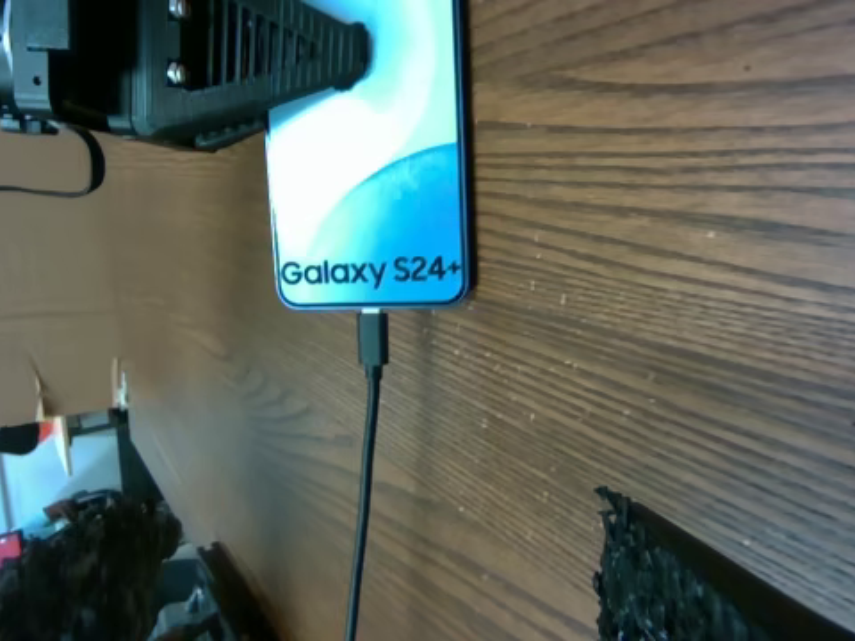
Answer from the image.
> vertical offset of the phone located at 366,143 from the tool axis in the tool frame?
up by 1.6 in
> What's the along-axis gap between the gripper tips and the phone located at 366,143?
5.9 in
